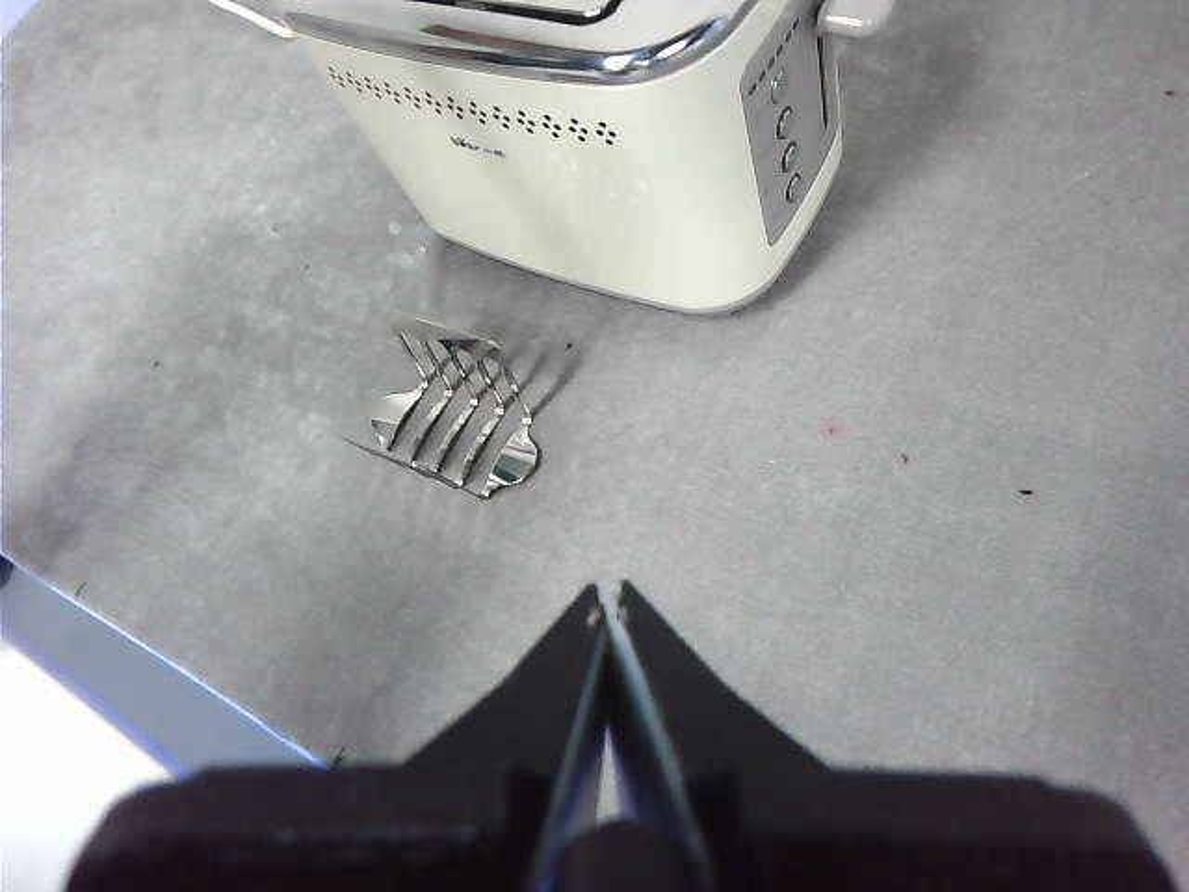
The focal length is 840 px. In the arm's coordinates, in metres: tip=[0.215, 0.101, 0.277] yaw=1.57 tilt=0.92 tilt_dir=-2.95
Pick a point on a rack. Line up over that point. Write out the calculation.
Rack: at (456, 415)
Spot straight below the gripper: (758, 837)
Offset right in the image ≈ -0.157 m
Offset up in the image ≈ 0.227 m
Image right, in the arm's axes = (cos(yaw), sin(yaw)) = (cos(1.57), sin(1.57)) = (0.001, 1.000)
Image up, in the arm's axes = (-sin(yaw), cos(yaw)) = (-1.000, 0.001)
Move = offset right · image right + offset up · image up = -0.157 · (0.001, 1.000) + 0.227 · (-1.000, 0.001) = (-0.227, -0.157) m
Goal = tip + move = (0.215, 0.101) + (-0.227, -0.157) = (-0.012, -0.056) m
Length of the move = √((-0.227)² + (-0.157)²) = 0.276 m
Already lined up (within 0.02 m)? 0.276 ≥ 0.02, so no
